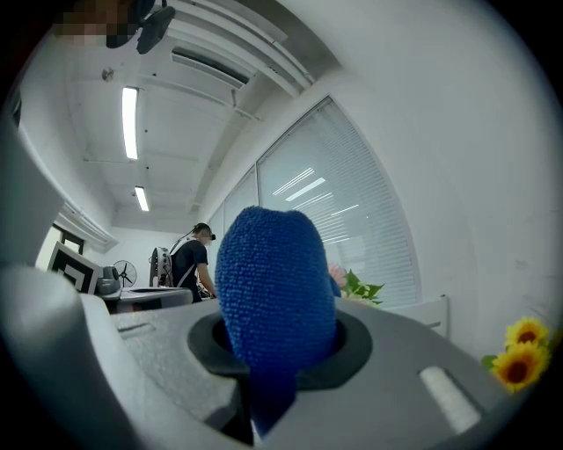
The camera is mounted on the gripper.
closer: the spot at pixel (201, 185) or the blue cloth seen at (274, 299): The blue cloth seen at (274, 299)
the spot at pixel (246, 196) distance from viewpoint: 1.66 m
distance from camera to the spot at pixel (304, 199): 0.95 m
